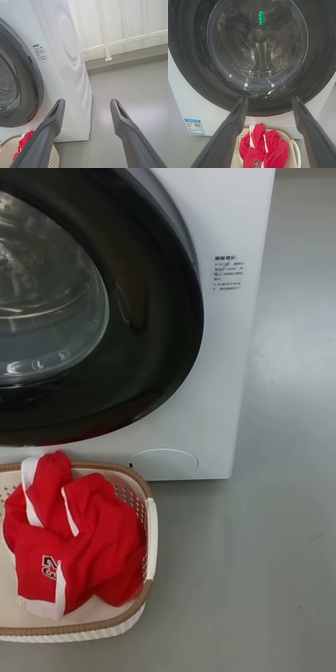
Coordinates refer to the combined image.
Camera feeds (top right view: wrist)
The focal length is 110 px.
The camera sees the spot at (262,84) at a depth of 44 centimeters.
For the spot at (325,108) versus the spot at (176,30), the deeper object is the spot at (325,108).
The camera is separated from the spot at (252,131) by 49 centimeters.
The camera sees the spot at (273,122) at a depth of 51 centimeters.
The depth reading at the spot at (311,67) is 33 centimeters.
